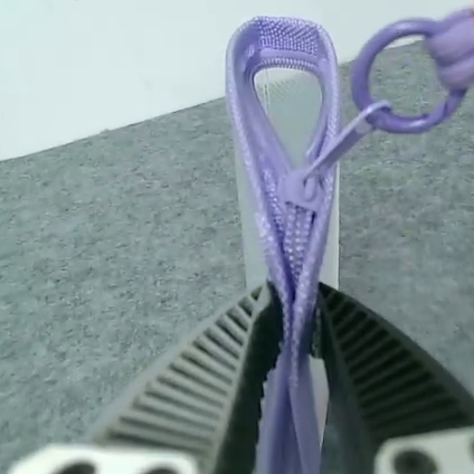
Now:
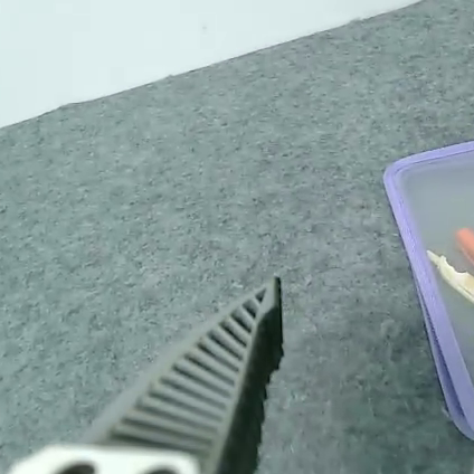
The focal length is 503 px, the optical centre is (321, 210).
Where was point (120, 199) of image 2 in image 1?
[44, 275]
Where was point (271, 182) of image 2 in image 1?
[215, 253]
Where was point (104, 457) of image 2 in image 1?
on the gripper
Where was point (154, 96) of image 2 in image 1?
[88, 154]
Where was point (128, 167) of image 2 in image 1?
[54, 236]
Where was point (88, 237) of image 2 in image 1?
[4, 323]
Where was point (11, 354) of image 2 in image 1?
out of view
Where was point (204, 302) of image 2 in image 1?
hidden
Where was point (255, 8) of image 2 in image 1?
[199, 61]
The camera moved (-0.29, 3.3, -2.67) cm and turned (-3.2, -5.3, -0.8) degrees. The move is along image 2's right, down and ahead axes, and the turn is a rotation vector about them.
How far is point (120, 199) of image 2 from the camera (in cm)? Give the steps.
Match in image 1: (44, 275)
Lens distortion: small
Corrected for the turn = (44, 275) rotated by (3.2, 5.3, 0.8) degrees = (102, 241)
Shift in y = 241 - 199 = 42 px
Pixels from centre = 241 - 210 = 31 px
Depth = (focal length * move down - pixels from centre * move ahead) / shift = (503 * 3.3 - 31 * (-2.67)) / 42 = (1659.9 - (-82.77)) / 42 = 1742.67 / 42 = 41.5 cm
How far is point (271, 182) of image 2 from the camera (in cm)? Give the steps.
Match in image 1: (215, 253)
Lens distortion: small
Corrected for the turn = (215, 253) rotated by (3.2, 5.3, 0.8) degrees = (263, 223)
Shift in y = 223 - 182 = 41 px
Pixels from centre = 223 - 210 = 13 px
Depth = (focal length * move down - pixels from centre * move ahead) / shift = (503 * 3.3 - 13 * (-2.67)) / 41 = (1659.9 - (-34.71)) / 41 = 1694.61 / 41 = 41.3 cm
